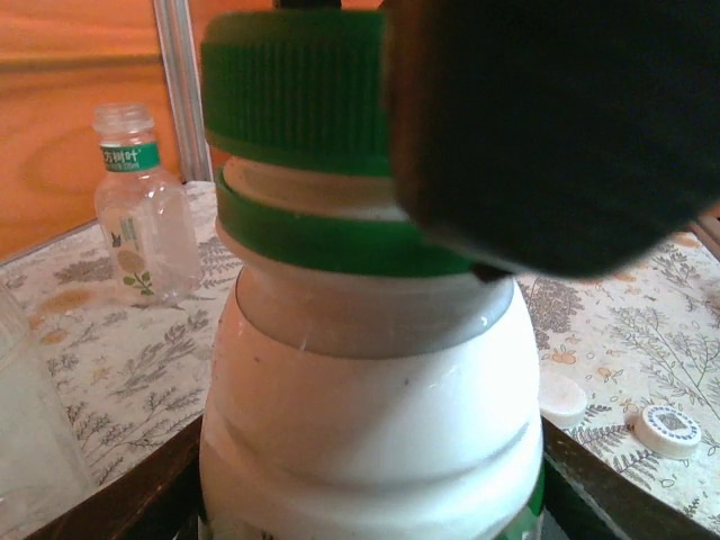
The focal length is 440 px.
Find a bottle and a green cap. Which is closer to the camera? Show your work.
Bottle: pixel (141, 199), depth ~ 33.5 cm
Green cap: pixel (294, 100), depth ~ 4.1 cm
Depths: 4.1 < 33.5
Closer: green cap
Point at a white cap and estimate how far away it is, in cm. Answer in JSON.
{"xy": [666, 430], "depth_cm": 24.1}
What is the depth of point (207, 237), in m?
0.504
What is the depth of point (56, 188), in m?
0.544
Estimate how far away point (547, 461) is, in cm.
6.4
